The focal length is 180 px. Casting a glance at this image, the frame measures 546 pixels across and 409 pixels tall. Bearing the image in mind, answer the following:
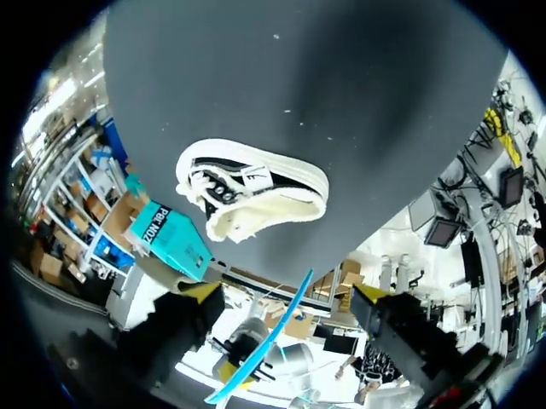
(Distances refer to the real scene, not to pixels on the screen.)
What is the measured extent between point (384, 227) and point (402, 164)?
137.2 cm

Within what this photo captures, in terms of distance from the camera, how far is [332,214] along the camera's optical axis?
1.013 ft

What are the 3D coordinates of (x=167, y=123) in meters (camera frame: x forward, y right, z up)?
(0.239, -0.212, 0.172)

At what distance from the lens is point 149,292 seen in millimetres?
2734

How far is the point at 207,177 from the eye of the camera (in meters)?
0.23

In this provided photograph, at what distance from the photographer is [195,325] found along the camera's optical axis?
0.06 meters

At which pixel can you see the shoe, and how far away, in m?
[252,198], 0.208 m

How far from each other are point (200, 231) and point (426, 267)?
2369 millimetres

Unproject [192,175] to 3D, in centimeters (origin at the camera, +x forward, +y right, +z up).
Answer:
(24.2, -14.1, 6.4)

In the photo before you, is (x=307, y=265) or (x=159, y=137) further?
(x=307, y=265)

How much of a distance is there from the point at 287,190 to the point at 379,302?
0.548ft

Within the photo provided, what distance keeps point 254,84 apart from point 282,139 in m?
0.08

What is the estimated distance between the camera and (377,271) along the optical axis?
80.90 inches

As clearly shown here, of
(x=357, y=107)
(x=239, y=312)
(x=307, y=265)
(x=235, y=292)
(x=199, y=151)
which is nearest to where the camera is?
(x=357, y=107)

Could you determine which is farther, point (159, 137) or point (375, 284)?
point (375, 284)

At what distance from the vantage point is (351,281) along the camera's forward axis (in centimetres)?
181.2

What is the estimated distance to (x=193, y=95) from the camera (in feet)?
0.62

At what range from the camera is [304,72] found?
140mm
